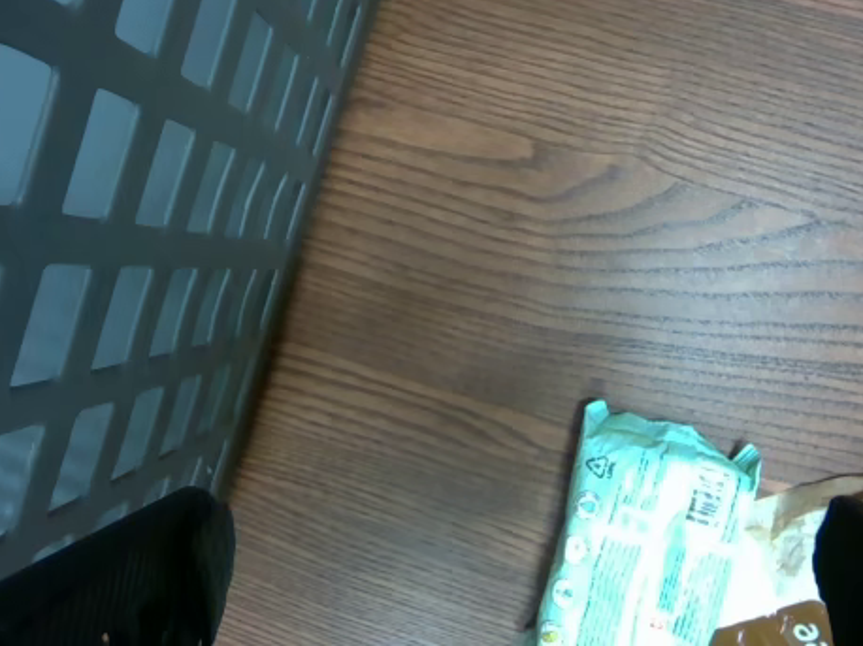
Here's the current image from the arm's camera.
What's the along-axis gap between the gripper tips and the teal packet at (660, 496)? roughly 12.6 centimetres
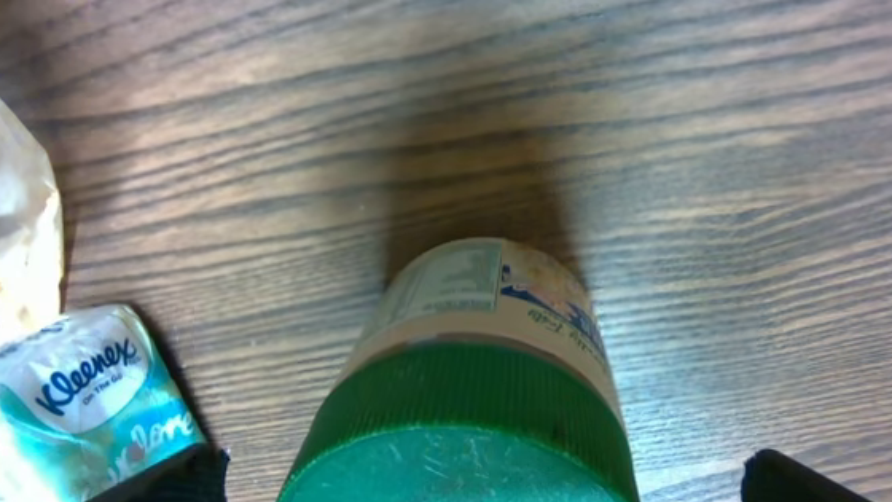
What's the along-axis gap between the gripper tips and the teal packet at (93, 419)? roughly 4.1 centimetres
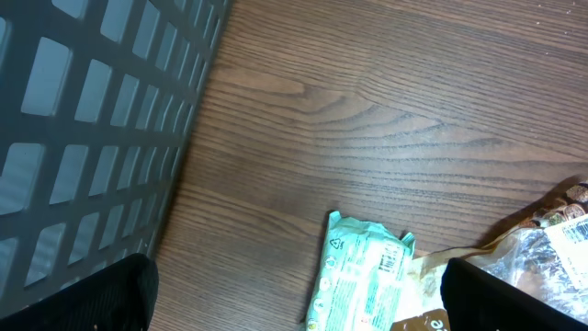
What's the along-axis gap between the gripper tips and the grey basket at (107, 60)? roughly 6.6 centimetres
